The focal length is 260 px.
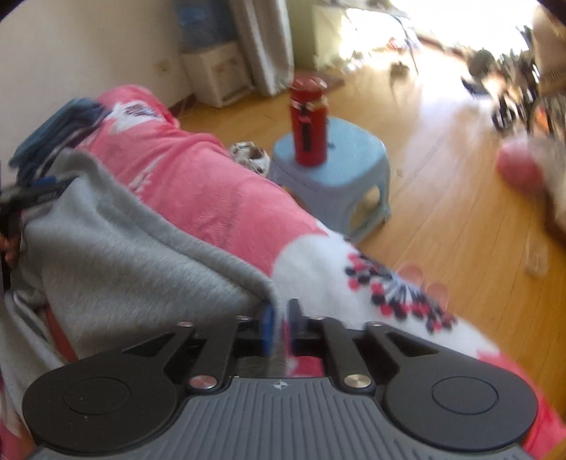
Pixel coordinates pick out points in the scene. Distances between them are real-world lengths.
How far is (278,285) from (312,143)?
1.315ft

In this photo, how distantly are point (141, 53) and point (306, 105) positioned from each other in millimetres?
1149

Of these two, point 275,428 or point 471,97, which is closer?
point 275,428

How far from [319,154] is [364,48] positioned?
1533 millimetres

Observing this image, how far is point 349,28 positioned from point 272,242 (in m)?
1.826

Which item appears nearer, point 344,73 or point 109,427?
point 109,427

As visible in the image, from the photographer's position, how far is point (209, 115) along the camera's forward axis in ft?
4.086

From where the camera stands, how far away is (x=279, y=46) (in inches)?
40.65

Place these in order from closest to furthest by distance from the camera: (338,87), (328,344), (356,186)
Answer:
(328,344), (356,186), (338,87)

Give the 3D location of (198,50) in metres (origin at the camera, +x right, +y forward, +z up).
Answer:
(-0.417, 1.017, 0.971)

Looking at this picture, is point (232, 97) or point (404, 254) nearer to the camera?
point (404, 254)

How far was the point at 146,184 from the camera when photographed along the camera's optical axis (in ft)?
0.902

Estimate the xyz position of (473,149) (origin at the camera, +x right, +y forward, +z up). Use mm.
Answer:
(873, 910, 428)

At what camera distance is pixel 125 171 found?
0.299 metres

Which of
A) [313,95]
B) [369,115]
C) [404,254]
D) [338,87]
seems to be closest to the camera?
[313,95]

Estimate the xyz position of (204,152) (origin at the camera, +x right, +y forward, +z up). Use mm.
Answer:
(-99, 316, 117)

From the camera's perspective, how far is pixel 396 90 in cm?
120.9

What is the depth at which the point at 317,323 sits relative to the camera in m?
0.096

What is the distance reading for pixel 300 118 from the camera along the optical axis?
468mm

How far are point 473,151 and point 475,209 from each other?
1.210 ft

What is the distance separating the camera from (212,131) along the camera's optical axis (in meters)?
1.162

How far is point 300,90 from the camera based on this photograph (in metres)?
0.433

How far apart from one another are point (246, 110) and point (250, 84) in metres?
0.232
